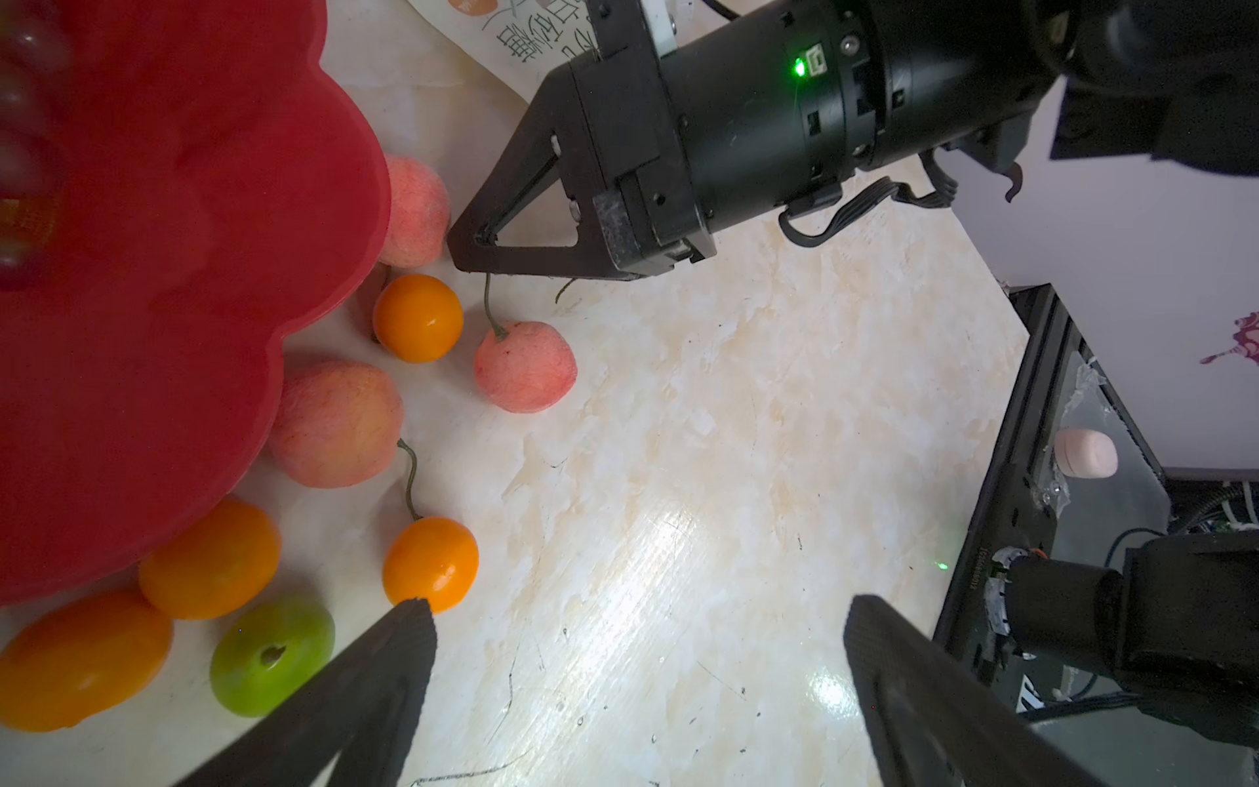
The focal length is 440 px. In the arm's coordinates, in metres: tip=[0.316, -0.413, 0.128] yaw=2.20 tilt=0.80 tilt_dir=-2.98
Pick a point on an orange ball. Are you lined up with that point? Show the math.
Orange ball: pixel (216, 566)
Going straight down, the gripper lands at: (522, 557)
Error right in the picture ≈ -0.096 m
Error up in the picture ≈ 0.008 m (as if seen from straight overhead; perspective puts the point's pixel below the landing spot)
Picture right, in the arm's axes = (cos(yaw), sin(yaw)) = (cos(2.20), sin(2.20)) = (-0.589, 0.808)
Picture up, in the arm's axes = (-sin(yaw), cos(yaw)) = (-0.808, -0.589)
Move = error right × picture right + error up × picture up = -0.096 × (-0.589, 0.808) + 0.008 × (-0.808, -0.589) = (0.050, -0.082) m
New position = tip + move = (0.316, -0.413) + (0.050, -0.082) = (0.366, -0.495) m
Length of the move = √(0.050² + (-0.082)²) = 0.096 m
Lined up (within 0.02 m)? 0.096 ≥ 0.02, so no
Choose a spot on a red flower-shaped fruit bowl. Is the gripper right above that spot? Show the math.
Red flower-shaped fruit bowl: pixel (220, 211)
Going straight down, the gripper lands at: (522, 557)
Error right in the picture ≈ -0.119 m
Error up in the picture ≈ 0.122 m
Picture right, in the arm's axes = (cos(yaw), sin(yaw)) = (cos(2.20), sin(2.20)) = (-0.589, 0.808)
Picture up, in the arm's axes = (-sin(yaw), cos(yaw)) = (-0.808, -0.589)
Move = error right × picture right + error up × picture up = -0.119 × (-0.589, 0.808) + 0.122 × (-0.808, -0.589) = (-0.028, -0.168) m
New position = tip + move = (0.316, -0.413) + (-0.028, -0.168) = (0.288, -0.581) m
Length of the move = √((-0.028)² + (-0.168)²) = 0.170 m
Lined up (within 0.02 m)? 0.170 ≥ 0.02, so no
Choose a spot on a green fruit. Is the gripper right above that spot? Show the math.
Green fruit: pixel (277, 646)
Going straight down, the gripper lands at: (522, 557)
Error right in the picture ≈ -0.078 m
Error up in the picture ≈ -0.014 m
Picture right, in the arm's axes = (cos(yaw), sin(yaw)) = (cos(2.20), sin(2.20)) = (-0.589, 0.808)
Picture up, in the arm's axes = (-sin(yaw), cos(yaw)) = (-0.808, -0.589)
Move = error right × picture right + error up × picture up = -0.078 × (-0.589, 0.808) + (-0.014) × (-0.808, -0.589) = (0.057, -0.055) m
New position = tip + move = (0.316, -0.413) + (0.057, -0.055) = (0.373, -0.468) m
Length of the move = √(0.057² + (-0.055)²) = 0.079 m
Lined up (within 0.02 m)? 0.079 ≥ 0.02, so no
